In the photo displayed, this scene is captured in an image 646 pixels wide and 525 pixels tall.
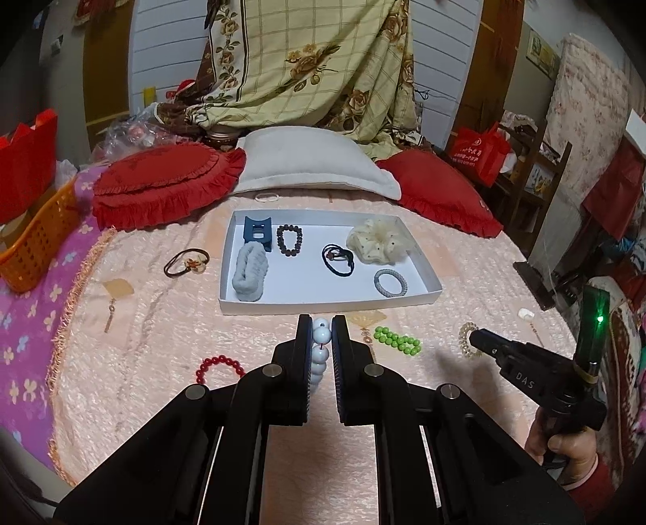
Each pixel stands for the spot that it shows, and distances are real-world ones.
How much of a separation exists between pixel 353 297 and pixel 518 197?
1168 mm

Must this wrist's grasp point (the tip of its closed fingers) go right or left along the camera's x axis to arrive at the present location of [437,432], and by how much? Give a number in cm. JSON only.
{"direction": "right", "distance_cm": 3.4}

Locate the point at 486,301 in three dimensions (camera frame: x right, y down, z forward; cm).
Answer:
(32.7, 7.2, 40.5)

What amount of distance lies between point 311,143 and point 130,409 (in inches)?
24.17

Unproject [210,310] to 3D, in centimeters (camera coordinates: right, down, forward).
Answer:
(-14.8, 6.3, 31.4)

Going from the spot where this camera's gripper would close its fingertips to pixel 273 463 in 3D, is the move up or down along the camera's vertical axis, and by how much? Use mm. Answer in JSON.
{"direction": "down", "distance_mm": 170}

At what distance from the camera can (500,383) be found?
0.916ft

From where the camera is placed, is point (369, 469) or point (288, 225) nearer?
point (369, 469)

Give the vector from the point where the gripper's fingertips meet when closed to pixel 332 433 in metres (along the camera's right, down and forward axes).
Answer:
(0.014, 0.149, 0.095)

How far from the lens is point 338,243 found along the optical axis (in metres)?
0.454

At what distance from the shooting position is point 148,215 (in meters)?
0.383

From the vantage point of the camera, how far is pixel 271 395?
2.68 inches

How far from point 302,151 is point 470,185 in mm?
509

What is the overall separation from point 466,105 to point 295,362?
1.587 meters

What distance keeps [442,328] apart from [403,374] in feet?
0.372

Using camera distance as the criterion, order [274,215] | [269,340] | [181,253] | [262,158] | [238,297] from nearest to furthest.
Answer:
1. [269,340]
2. [238,297]
3. [181,253]
4. [274,215]
5. [262,158]

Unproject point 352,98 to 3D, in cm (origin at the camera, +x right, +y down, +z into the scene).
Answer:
(13.9, -69.4, 87.0)

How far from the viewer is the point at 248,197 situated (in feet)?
1.709

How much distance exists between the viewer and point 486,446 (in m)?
0.041

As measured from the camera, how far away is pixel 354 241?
0.428 meters

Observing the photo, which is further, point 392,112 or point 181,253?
point 392,112

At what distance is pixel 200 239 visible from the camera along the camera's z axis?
15.59 inches

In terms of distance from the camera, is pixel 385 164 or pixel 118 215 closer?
pixel 118 215

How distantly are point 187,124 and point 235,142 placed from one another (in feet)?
0.698

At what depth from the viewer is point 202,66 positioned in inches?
26.30

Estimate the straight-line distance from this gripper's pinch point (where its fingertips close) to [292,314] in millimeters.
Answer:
207

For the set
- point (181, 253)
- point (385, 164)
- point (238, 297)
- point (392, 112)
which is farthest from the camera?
point (392, 112)
